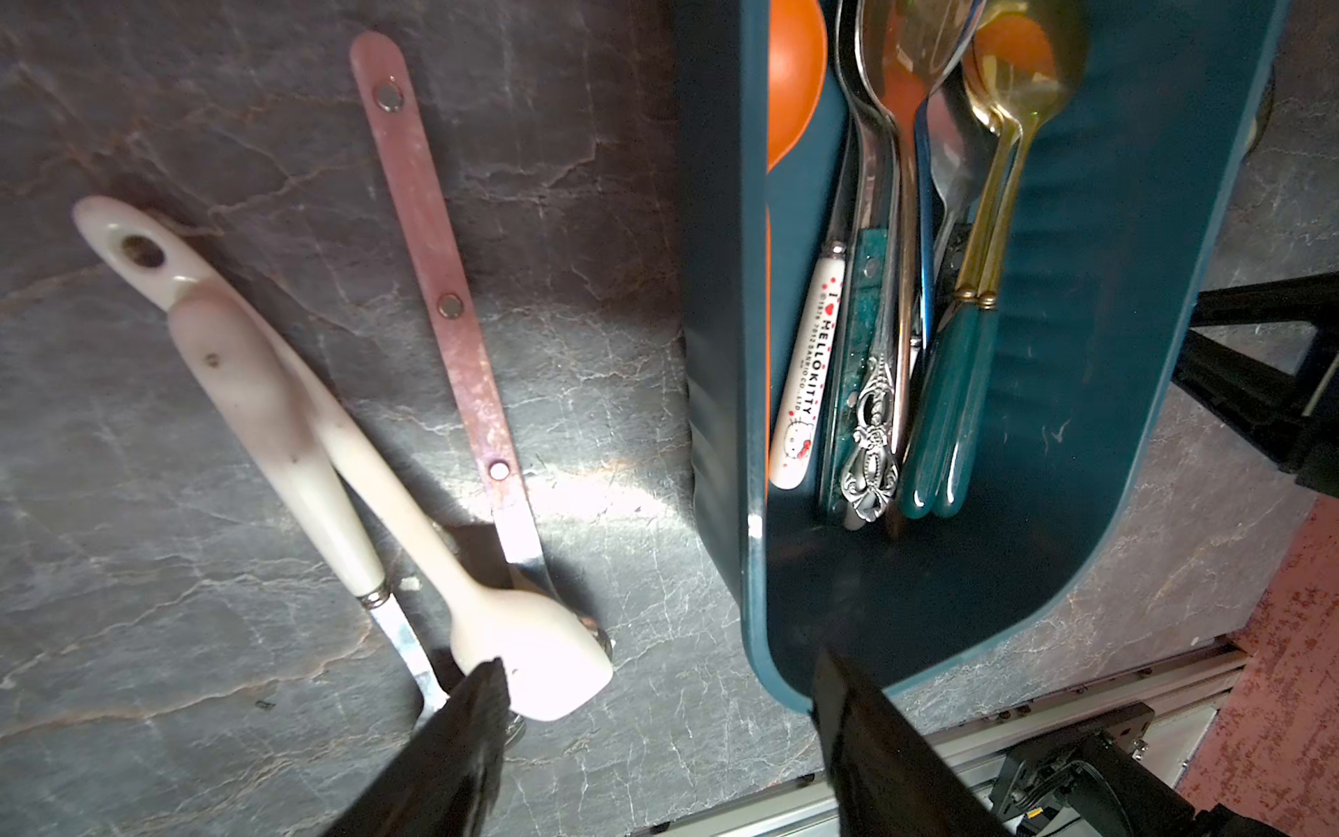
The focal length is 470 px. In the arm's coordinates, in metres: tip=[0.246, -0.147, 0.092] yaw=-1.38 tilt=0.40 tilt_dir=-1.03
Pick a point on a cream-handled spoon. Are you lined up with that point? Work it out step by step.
Cream-handled spoon: at (276, 420)
Where the gripper would land: (579, 493)
Error right in the picture: about -0.076 m
Error up in the picture: about 0.040 m
Picture right, in the arm's axes = (cos(yaw), sin(yaw)) = (cos(-1.38), sin(-1.38)) = (0.190, -0.982)
Picture up, in the arm's axes = (-sin(yaw), cos(yaw)) = (0.982, 0.190)
Move = error right * picture right + error up * picture up = -0.076 * (0.190, -0.982) + 0.040 * (0.982, 0.190) = (0.025, 0.082) m
Goal = tip + move = (0.246, -0.147) + (0.025, 0.082) = (0.271, -0.065) m
Length of the move = sqrt(0.025^2 + 0.082^2) = 0.086 m
Lined up (within 0.02 m)? 0.086 >= 0.02, so no
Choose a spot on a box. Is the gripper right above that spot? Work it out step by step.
Box: at (1086, 363)
Where the gripper would land: (579, 493)
Error right in the picture: about 0.183 m
Error up in the picture: about 0.037 m
Picture right, in the arm's axes = (cos(yaw), sin(yaw)) = (cos(-1.38), sin(-1.38)) = (0.190, -0.982)
Picture up, in the arm's axes = (-sin(yaw), cos(yaw)) = (0.982, 0.190)
Move = error right * picture right + error up * picture up = 0.183 * (0.190, -0.982) + 0.037 * (0.982, 0.190) = (0.071, -0.173) m
Goal = tip + move = (0.246, -0.147) + (0.071, -0.173) = (0.317, -0.320) m
Length of the move = sqrt(0.071^2 + (-0.173)^2) = 0.187 m
Lined up (within 0.02 m)? 0.187 >= 0.02, so no
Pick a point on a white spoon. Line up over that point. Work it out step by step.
White spoon: at (384, 492)
Where the gripper would land: (579, 493)
Error right in the picture: about -0.057 m
Error up in the picture: about 0.016 m
Picture right, in the arm's axes = (cos(yaw), sin(yaw)) = (cos(-1.38), sin(-1.38)) = (0.190, -0.982)
Picture up, in the arm's axes = (-sin(yaw), cos(yaw)) = (0.982, 0.190)
Move = error right * picture right + error up * picture up = -0.057 * (0.190, -0.982) + 0.016 * (0.982, 0.190) = (0.005, 0.059) m
Goal = tip + move = (0.246, -0.147) + (0.005, 0.059) = (0.251, -0.088) m
Length of the move = sqrt(0.005^2 + 0.059^2) = 0.059 m
Lined up already (within 0.02 m)? 0.059 >= 0.02, so no
